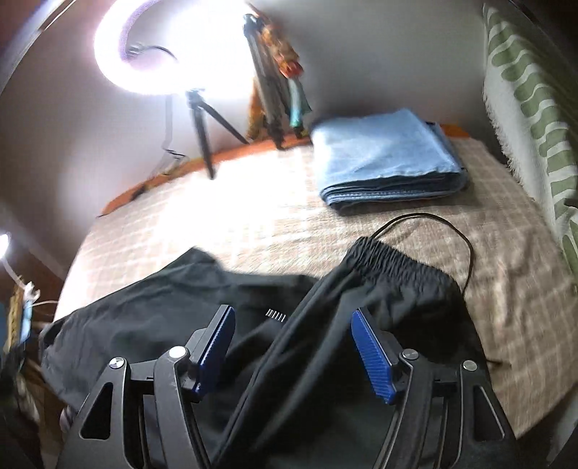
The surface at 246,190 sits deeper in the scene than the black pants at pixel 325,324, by 19 cm.
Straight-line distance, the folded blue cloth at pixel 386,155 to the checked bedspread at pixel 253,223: 23 cm.
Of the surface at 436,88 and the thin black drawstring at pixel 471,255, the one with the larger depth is the surface at 436,88.
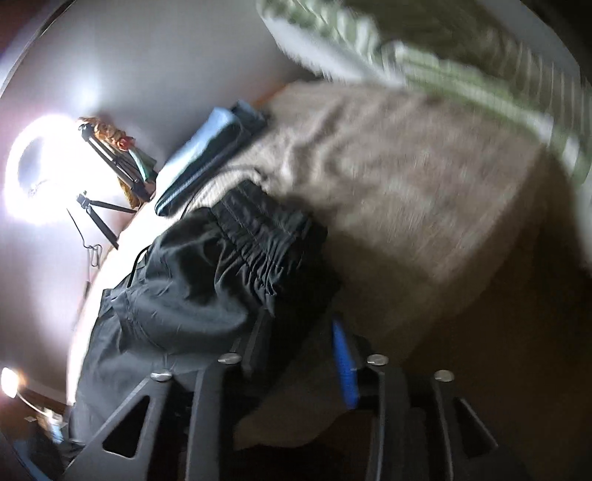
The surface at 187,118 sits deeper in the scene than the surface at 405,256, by 34 cm.
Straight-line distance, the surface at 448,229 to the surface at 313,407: 14 cm.
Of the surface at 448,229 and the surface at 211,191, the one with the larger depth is the surface at 211,191.
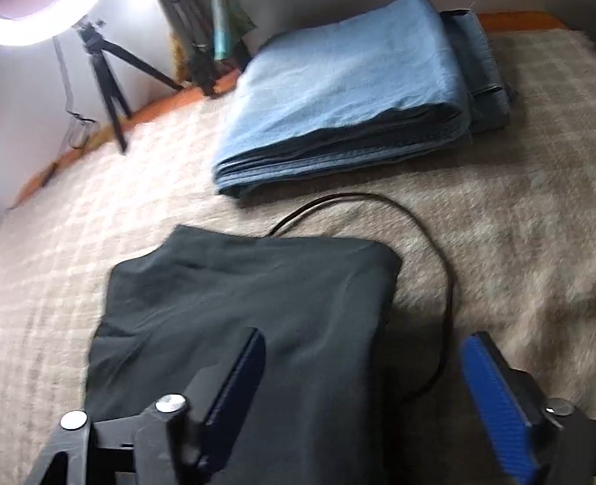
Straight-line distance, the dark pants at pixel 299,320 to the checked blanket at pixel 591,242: 19 cm.
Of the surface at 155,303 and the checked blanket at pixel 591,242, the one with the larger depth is the surface at 155,303.
